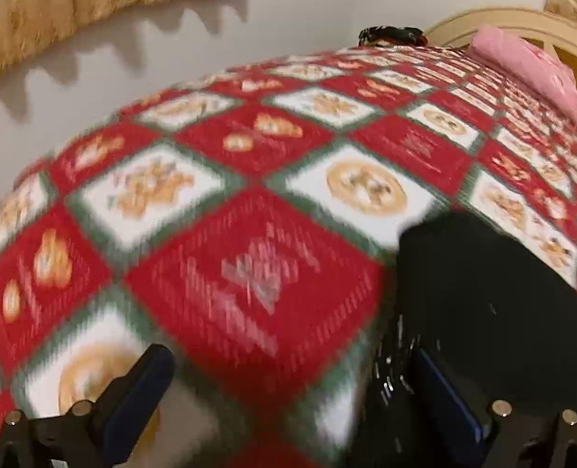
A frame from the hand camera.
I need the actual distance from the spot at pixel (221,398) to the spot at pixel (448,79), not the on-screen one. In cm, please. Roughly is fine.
63cm.
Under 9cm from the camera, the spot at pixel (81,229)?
No.
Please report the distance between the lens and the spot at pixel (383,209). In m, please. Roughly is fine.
0.17m.
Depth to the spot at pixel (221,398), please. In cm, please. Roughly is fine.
10cm.
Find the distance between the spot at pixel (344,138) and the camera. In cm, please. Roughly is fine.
22cm.
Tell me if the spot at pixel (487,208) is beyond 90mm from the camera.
Yes.
